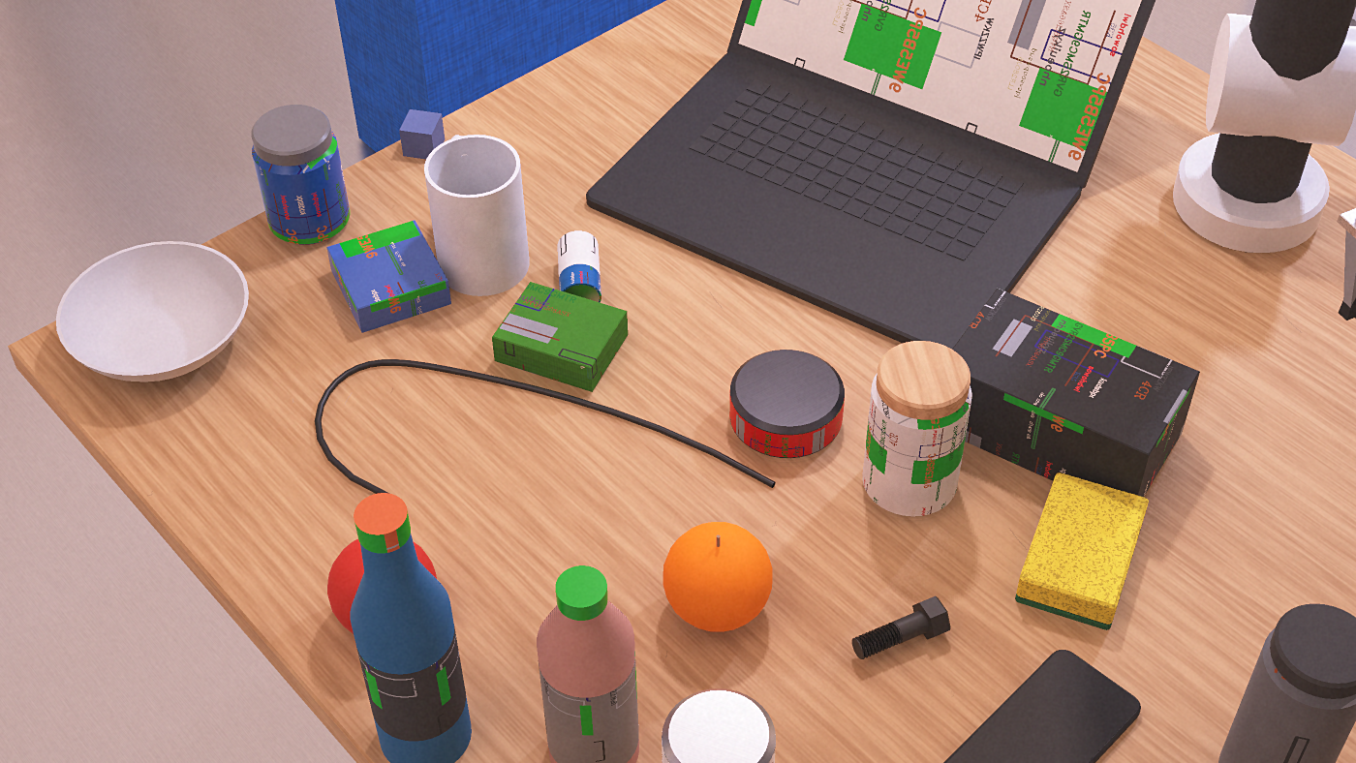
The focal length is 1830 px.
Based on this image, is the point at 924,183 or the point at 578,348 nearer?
the point at 578,348

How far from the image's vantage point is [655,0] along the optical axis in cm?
266.8

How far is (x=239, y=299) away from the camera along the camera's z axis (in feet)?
4.705

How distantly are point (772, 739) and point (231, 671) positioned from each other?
118.8cm

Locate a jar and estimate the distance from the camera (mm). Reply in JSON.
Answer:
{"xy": [916, 428], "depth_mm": 1241}

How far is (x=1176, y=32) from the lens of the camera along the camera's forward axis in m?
2.889

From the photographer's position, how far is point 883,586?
1.276m

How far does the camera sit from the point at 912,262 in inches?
58.19

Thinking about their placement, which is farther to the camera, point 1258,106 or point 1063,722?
point 1258,106

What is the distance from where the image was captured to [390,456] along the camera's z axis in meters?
1.360

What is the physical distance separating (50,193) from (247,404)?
1414 mm

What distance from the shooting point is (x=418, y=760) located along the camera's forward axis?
1166mm

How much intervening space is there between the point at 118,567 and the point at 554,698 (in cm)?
124.1

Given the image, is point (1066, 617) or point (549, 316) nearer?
point (1066, 617)

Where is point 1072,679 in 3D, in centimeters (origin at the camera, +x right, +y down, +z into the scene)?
(26.1, 19.7, 121.3)

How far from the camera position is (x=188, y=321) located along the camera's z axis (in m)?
1.451

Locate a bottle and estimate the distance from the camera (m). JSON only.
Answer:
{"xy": [407, 642], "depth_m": 1.075}

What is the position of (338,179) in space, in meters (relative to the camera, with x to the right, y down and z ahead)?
(-0.276, -0.164, 1.489)

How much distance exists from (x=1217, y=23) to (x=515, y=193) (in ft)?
5.990
